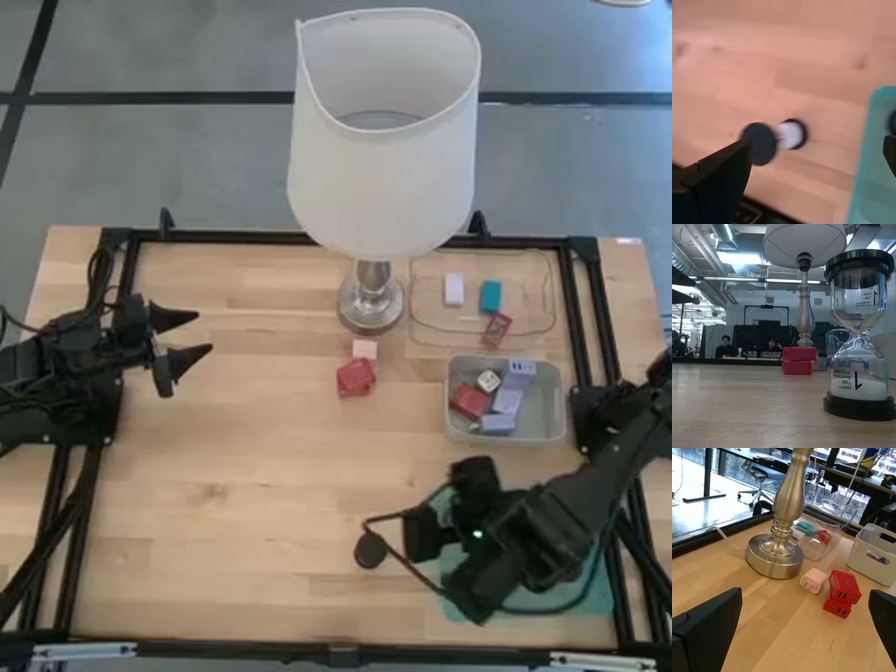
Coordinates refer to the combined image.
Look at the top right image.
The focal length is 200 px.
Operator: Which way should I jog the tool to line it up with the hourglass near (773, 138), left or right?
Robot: Left.
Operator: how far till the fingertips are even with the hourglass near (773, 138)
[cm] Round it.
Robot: 9 centimetres.
